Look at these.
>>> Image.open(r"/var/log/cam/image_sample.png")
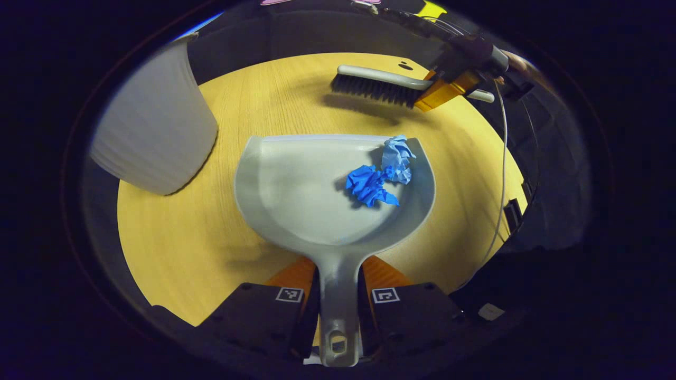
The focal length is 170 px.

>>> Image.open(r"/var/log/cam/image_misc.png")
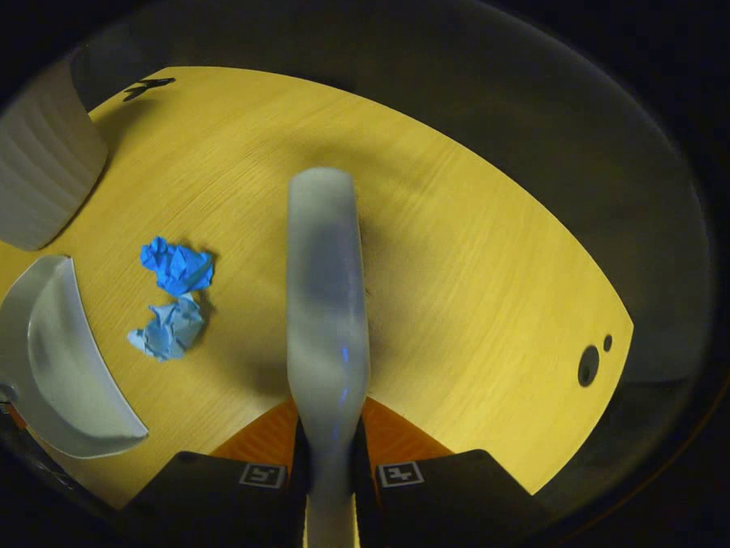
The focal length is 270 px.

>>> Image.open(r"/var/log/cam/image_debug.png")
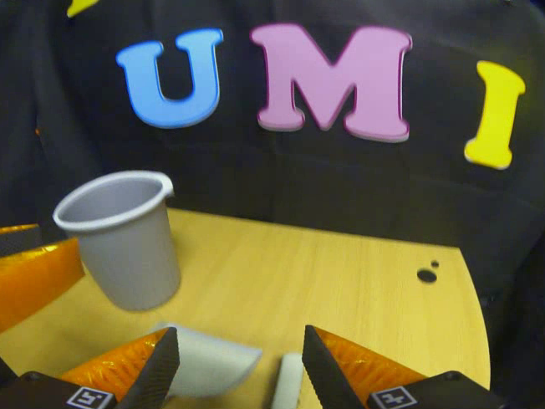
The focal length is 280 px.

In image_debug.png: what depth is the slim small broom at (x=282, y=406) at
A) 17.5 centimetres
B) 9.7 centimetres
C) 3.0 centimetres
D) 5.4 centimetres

A) 17.5 centimetres

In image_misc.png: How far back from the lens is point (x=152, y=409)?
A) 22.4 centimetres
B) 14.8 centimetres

B) 14.8 centimetres

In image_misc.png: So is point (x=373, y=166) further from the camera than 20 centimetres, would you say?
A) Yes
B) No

A) Yes

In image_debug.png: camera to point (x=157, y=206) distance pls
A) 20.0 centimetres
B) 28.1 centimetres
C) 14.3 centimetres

B) 28.1 centimetres

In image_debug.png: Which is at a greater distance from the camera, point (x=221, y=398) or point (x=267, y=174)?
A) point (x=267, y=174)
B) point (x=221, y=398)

A) point (x=267, y=174)

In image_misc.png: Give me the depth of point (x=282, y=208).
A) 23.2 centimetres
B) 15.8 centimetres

A) 23.2 centimetres

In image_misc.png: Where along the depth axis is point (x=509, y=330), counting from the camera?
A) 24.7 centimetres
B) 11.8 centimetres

A) 24.7 centimetres

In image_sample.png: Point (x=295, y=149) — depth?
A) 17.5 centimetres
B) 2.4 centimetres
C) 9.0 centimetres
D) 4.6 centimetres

A) 17.5 centimetres

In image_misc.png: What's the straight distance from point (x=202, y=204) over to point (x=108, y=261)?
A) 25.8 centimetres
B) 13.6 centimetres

B) 13.6 centimetres

